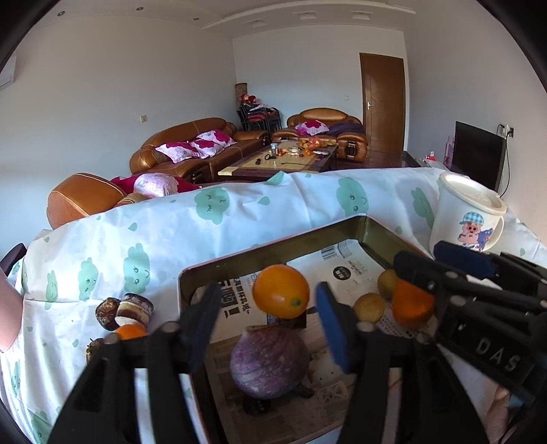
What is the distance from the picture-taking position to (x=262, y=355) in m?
0.098

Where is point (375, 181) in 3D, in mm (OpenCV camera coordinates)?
(153, -74, 260)

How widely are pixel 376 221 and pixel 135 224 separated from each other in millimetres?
286

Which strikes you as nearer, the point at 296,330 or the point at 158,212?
the point at 296,330

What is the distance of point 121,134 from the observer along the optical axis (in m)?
1.859

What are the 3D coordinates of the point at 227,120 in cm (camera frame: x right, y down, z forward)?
(-79.3, -223.4, 365.4)

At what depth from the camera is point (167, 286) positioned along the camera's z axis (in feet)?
0.687

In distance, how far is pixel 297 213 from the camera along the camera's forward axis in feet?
0.792

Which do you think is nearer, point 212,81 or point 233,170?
point 233,170

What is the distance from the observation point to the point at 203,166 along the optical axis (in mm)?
2044

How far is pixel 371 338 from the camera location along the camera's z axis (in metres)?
0.064

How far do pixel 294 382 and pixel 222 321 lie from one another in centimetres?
9.2

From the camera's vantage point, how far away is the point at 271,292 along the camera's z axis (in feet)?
0.399

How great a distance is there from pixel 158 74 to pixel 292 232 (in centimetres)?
326.7

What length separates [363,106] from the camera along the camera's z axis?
3229 millimetres

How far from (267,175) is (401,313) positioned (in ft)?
4.600

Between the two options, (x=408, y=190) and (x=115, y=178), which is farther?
(x=115, y=178)

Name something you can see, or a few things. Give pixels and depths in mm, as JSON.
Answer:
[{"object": "small orange", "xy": [130, 331], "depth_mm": 132}, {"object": "cloud-print tablecloth", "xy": [205, 222], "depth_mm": 234}, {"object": "purple round fruit", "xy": [269, 362], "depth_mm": 95}, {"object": "pink-rimmed tray", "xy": [267, 253], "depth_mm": 193}]
